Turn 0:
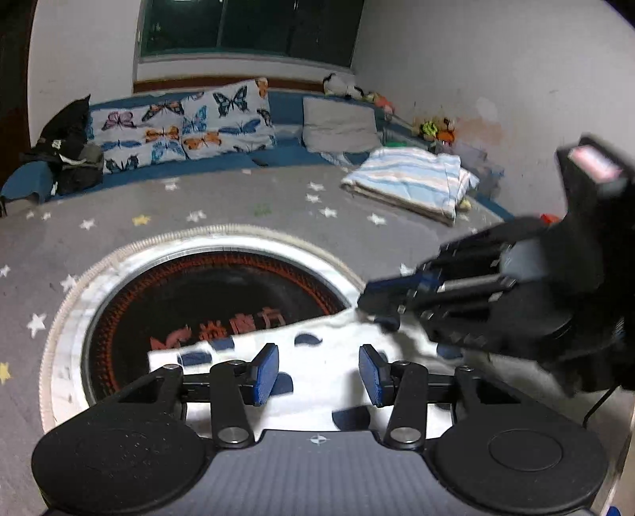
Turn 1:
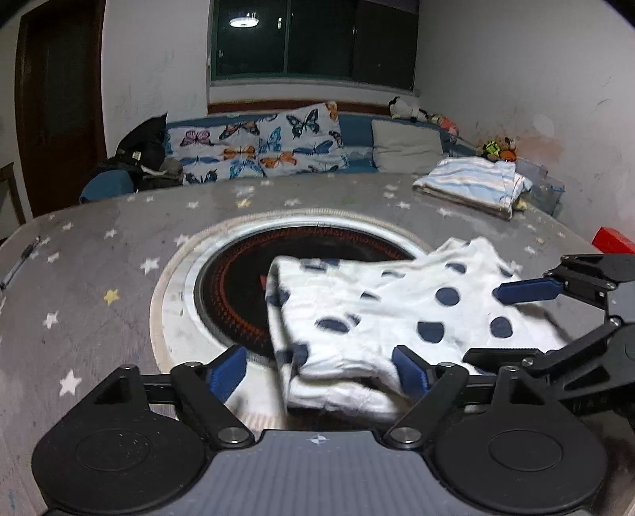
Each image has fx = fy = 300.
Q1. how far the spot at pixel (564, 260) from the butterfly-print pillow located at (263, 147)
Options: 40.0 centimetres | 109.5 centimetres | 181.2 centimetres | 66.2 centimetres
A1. 181.2 centimetres

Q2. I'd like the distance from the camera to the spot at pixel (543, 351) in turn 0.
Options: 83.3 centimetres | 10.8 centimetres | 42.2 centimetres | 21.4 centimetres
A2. 10.8 centimetres

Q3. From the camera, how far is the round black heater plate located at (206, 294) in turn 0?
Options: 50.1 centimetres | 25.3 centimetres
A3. 25.3 centimetres

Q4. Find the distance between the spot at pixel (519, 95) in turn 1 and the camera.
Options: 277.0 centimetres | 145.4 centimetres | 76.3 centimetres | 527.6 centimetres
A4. 145.4 centimetres

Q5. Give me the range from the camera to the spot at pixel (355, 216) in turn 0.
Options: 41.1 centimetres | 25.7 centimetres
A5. 41.1 centimetres

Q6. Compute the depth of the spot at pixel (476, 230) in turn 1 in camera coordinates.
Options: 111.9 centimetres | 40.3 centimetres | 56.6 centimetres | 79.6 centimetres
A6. 40.3 centimetres

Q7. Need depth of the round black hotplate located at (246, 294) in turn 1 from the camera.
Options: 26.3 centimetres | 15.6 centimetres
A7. 26.3 centimetres

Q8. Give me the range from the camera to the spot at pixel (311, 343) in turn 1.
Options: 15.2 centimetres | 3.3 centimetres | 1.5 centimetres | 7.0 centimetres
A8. 15.2 centimetres

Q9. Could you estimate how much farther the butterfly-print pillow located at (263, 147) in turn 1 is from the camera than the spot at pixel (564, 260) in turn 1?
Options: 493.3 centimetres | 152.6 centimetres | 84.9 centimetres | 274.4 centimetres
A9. 152.6 centimetres

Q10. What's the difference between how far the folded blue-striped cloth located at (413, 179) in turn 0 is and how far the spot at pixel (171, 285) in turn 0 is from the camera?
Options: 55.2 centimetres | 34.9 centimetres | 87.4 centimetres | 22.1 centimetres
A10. 22.1 centimetres

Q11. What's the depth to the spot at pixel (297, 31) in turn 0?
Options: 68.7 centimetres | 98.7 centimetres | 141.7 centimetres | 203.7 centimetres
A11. 203.7 centimetres

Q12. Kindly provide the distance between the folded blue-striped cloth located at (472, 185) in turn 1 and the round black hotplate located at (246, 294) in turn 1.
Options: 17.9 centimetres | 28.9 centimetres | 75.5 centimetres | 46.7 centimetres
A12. 46.7 centimetres

